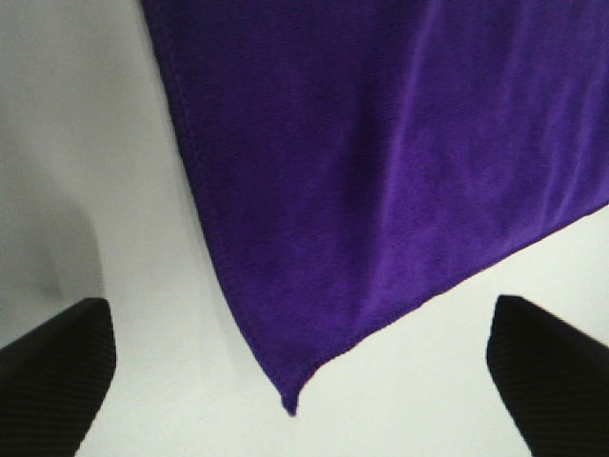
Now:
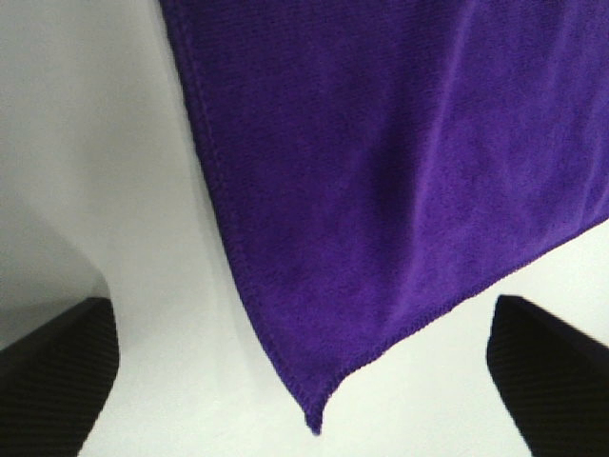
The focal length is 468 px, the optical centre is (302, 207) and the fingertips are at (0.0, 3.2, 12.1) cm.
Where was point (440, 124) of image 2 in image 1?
[402, 133]
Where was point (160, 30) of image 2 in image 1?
[147, 48]
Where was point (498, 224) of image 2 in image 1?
[462, 226]
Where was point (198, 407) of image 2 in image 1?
[182, 390]
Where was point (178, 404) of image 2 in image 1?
[163, 387]
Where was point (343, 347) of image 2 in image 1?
[318, 337]
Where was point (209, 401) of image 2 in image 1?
[193, 385]
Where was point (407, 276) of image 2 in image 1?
[377, 272]
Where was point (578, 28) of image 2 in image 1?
[528, 49]
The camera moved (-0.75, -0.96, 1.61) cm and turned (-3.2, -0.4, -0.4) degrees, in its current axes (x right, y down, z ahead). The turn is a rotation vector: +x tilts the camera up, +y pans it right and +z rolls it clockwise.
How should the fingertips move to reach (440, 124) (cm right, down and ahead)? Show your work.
In image 1: (402, 133)
Lens distortion: small
Corrected for the turn = (402, 133) rotated by (3.2, 0.4, 0.4) degrees = (407, 107)
Shift in x = 407 - 440 = -33 px
Pixels from centre = 407 - 302 = 105 px
Depth = (focal length * move right - pixels from centre * move ahead) / shift = (468 * (-0.75) - 105 * 1.61) / (-33) = (-351 - 169.05) / (-33) = -520.05 / (-33) = 15.8 cm
Right of the camera = (x - centre x) * depth / focal length = (440 - 302) * 15.8 / 468 = 4.7 cm
Down from the camera = (y - centre y) * depth / focal length = (124 - 207) * 15.8 / 468 = -2.8 cm
Offset = (right, down, depth) - fingertips = (4.7, -2.8, 15.8) - (0.0, 3.2, 12.1) = (4.7, -6.0, 3.7) cm
Between the fingers? no
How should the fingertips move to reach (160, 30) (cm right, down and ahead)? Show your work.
In image 1: (147, 48)
Lens distortion: small, but there's too little parallax to triangulate reliably
Depth ~ 11.1 cm
Right of the camera = (x - centre x) * depth / focal length = (160 - 302) * 11.1 / 468 = -3.4 cm
Down from the camera = (y - centre y) * depth / focal length = (30 - 207) * 11.1 / 468 = -4.2 cm
Offset = (right, down, depth) - fingertips = (-3.4, -4.2, 11.1) - (0.0, 3.2, 12.1) = (-3.4, -7.4, -1.0) cm
Between the fingers? no
